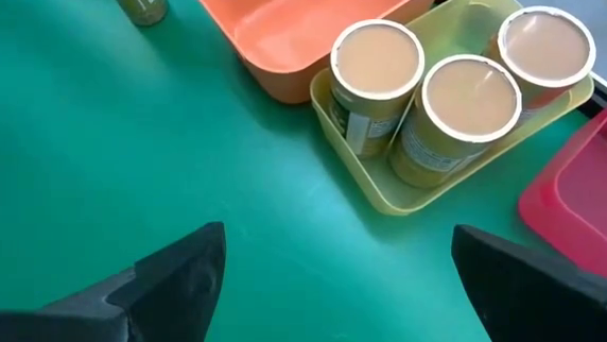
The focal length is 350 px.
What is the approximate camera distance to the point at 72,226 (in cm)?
31.3

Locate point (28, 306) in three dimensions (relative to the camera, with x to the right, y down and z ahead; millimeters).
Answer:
(-235, 115, 293)

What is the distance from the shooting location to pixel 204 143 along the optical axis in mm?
330

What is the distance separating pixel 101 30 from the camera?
37.9 centimetres

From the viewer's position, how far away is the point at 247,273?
292 millimetres

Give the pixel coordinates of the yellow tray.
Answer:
[389,199]

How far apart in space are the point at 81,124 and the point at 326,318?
0.978 feet

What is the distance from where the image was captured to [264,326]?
27.8cm

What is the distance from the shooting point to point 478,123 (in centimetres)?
19.9

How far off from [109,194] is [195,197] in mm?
82

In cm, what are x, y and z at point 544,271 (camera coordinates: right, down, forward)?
(5.1, 2.1, 7.1)

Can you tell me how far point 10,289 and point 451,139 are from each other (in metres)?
0.38

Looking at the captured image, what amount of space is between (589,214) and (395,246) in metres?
0.17

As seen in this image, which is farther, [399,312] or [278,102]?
[278,102]

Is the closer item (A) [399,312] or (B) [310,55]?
(A) [399,312]

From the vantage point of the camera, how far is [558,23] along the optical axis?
0.21m

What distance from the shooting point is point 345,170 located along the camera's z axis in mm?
315

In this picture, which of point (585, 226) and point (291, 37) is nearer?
point (585, 226)
